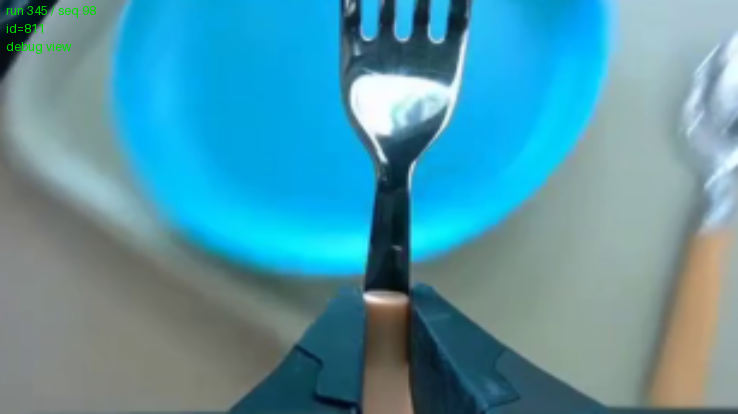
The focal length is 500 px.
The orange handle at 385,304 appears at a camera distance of 0.09 m.
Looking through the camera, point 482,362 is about 0.07 m away.
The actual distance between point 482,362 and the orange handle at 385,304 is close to 0.03 m.
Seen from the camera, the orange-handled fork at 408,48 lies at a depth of 0.12 m.
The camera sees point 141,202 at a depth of 0.26 m.
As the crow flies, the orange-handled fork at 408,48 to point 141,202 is 0.20 m.
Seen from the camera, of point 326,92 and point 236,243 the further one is point 326,92.
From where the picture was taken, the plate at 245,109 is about 0.28 m away.
